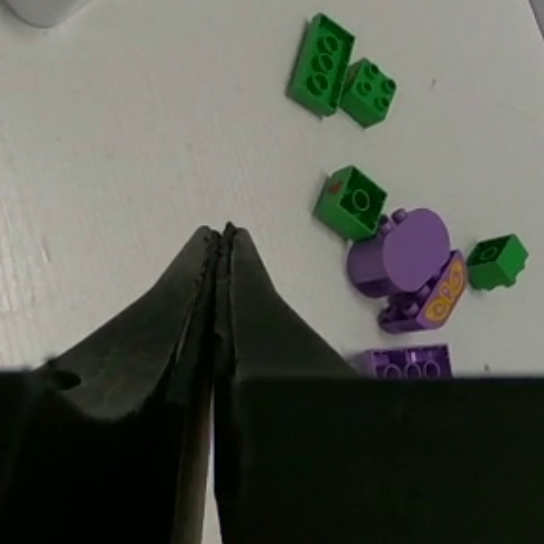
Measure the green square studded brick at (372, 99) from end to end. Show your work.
Real span ≈ 3.4 cm
Opposite edges: (347, 77), (387, 112)
Span in the image = sqrt((387 - 347)^2 + (112 - 77)^2) = 53 px
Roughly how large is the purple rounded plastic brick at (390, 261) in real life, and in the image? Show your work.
Real span ≈ 6.8 cm
Opposite edges: (360, 288), (440, 219)
Span in the image = sqrt((440 - 360)^2 + (288 - 219)^2) = 106 px
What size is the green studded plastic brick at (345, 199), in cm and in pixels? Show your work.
Real span ≈ 3.9 cm
Opposite edges: (326, 185), (377, 224)
Span in the image = sqrt((377 - 326)^2 + (224 - 185)^2) = 64 px
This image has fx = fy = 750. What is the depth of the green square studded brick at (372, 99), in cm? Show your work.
Distance = focal length * real span / span in the image = 750 * 3.4 / 53 = 48.1 cm
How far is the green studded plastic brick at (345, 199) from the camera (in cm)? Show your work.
Distance = focal length * real span / span in the image = 750 * 3.9 / 64 = 45.7 cm
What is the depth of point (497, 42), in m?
0.615
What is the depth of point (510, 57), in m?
0.619
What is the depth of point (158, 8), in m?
0.430
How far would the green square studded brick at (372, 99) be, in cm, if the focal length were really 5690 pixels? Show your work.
Distance = focal length * real span / span in the image = 5690 * 3.4 / 53 = 365.0 cm
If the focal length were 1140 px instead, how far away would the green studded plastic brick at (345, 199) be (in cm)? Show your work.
Distance = focal length * real span / span in the image = 1140 * 3.9 / 64 = 69.5 cm
